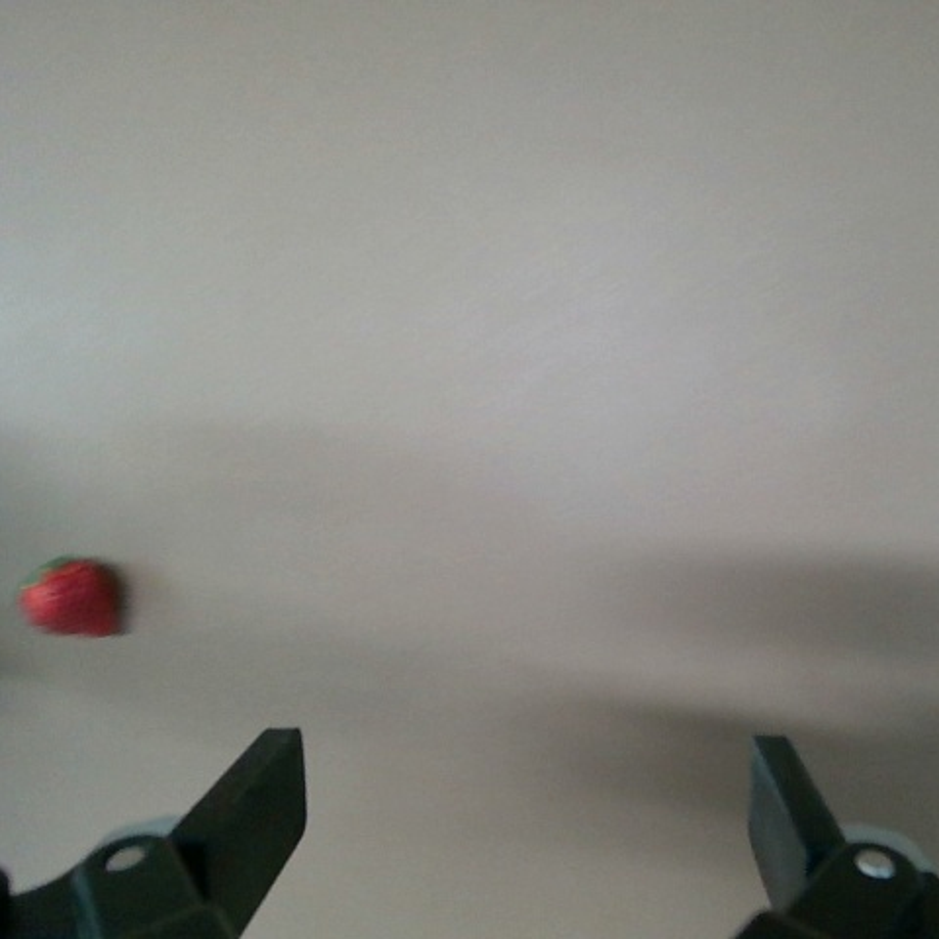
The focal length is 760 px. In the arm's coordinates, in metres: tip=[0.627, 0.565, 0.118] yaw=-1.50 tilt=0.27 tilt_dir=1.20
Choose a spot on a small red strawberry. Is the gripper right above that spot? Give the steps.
Small red strawberry: pixel (73, 597)
Where the gripper would land: (632, 631)
Offset right in the image: about -0.238 m
Offset up in the image: about 0.009 m
Image right, in the arm's axes = (cos(yaw), sin(yaw)) = (cos(-1.50), sin(-1.50)) = (0.071, -0.997)
Image up, in the arm's axes = (-sin(yaw), cos(yaw)) = (0.997, 0.071)
Move = offset right * image right + offset up * image up = -0.238 * (0.071, -0.997) + 0.009 * (0.997, 0.071) = (-0.008, 0.238) m
New position = tip + move = (0.627, 0.565) + (-0.008, 0.238) = (0.619, 0.803) m
Distance to move = sqrt((-0.008)^2 + 0.238^2) = 0.238 m
Lined up (within 0.02 m)? 0.238 >= 0.02, so no
